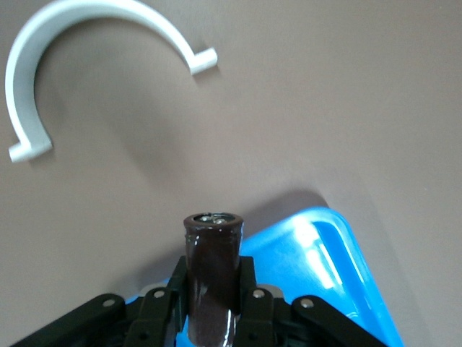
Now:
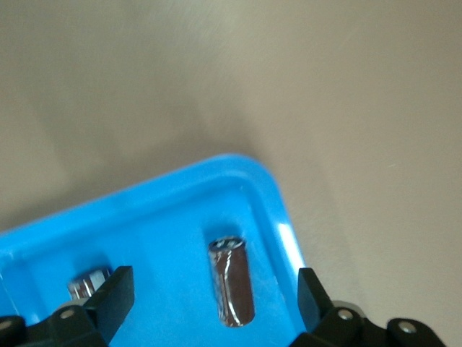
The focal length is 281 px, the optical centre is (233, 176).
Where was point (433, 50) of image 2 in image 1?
[450, 101]
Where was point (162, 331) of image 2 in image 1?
hidden
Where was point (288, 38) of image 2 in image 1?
[343, 107]
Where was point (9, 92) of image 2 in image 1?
[132, 177]
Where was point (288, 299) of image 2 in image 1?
[356, 295]
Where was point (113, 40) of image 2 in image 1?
[209, 125]
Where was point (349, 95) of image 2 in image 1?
[390, 143]
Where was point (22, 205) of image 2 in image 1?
[151, 258]
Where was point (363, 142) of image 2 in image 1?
[402, 175]
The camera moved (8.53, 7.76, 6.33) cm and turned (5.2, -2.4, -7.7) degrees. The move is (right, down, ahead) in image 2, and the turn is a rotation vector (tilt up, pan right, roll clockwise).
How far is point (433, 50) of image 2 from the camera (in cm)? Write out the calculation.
Same point in image 1: (450, 101)
Lens distortion: small
Without the rotation = (450, 101) rotated by (-5.2, 2.4, 7.7) degrees = (472, 156)
Disparity in y = 156 - 50 = 106 px
Pixels from centre = 156 - 176 = -20 px
Depth = (focal length * move down - pixels from centre * move ahead) / disparity = (281 * 7.76 - (-20) * 6.33) / 106 = (2180.56 - (-126.6)) / 106 = 2307.16 / 106 = 21.8 cm
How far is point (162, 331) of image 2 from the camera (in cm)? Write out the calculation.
Same point in image 1: hidden, so can't triangulate
Depth by eye ≈ 24.0 cm
